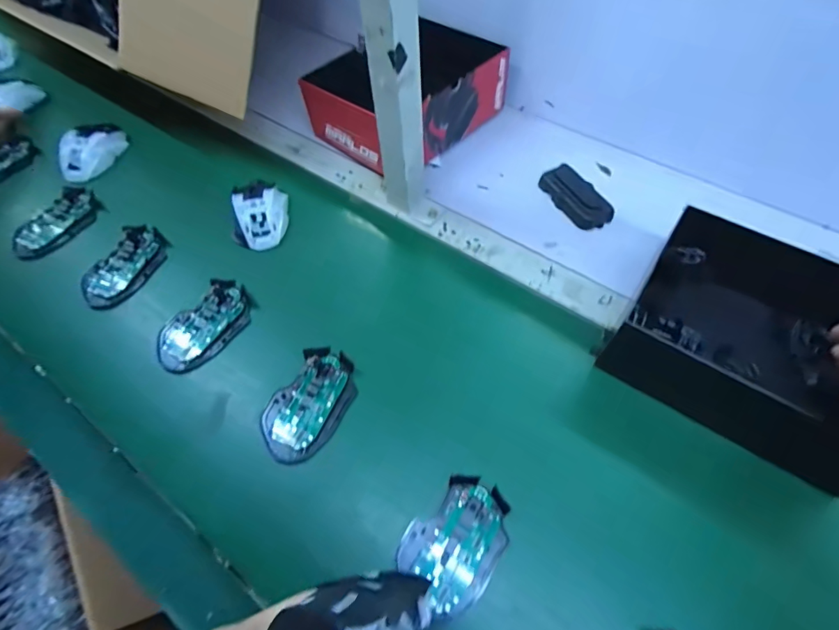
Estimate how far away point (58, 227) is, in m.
0.583
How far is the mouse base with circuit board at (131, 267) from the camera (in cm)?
54.5
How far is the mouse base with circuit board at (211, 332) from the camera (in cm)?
49.5
